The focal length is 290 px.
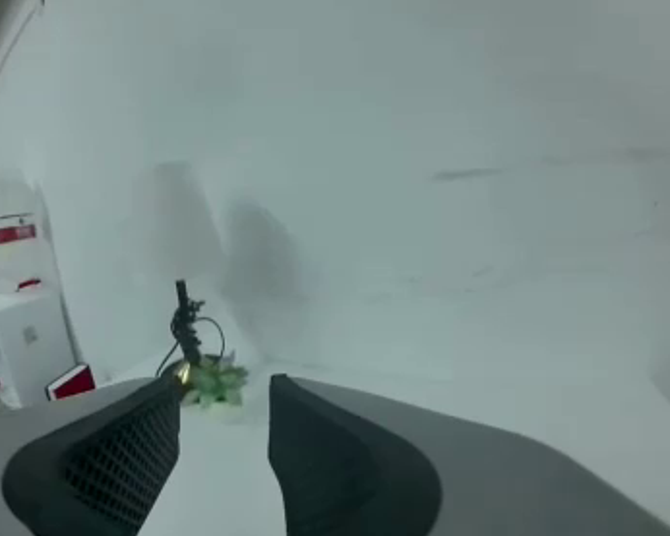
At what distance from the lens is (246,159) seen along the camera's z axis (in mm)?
474

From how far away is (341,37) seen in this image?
1.249 ft

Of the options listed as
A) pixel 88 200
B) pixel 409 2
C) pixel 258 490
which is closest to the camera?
pixel 258 490

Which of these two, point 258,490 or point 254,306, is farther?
point 254,306

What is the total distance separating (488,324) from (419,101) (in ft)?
1.061

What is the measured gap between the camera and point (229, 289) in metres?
0.549

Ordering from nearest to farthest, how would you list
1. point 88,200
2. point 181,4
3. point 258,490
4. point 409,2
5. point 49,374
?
point 258,490
point 409,2
point 181,4
point 88,200
point 49,374

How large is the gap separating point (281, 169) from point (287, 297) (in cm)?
22.1

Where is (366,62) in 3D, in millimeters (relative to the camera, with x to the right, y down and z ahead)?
(65, -296, 385)

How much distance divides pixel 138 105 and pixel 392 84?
558 millimetres

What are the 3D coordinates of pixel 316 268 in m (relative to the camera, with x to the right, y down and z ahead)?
(-0.029, 0.000, 0.487)

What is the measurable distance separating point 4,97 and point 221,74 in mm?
1575

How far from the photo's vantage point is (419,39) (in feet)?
1.175

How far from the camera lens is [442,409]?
0.410 metres

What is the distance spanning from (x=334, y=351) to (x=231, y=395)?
204mm

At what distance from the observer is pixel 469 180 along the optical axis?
39.5 centimetres

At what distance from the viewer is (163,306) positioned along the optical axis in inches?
24.39

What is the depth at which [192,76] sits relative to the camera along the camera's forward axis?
0.455 m

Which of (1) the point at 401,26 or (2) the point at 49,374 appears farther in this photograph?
(2) the point at 49,374

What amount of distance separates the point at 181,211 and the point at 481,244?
1.374ft

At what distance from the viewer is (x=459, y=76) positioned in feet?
1.185

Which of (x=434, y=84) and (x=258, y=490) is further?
(x=434, y=84)

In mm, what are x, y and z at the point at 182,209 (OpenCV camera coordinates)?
(-209, -80, 364)
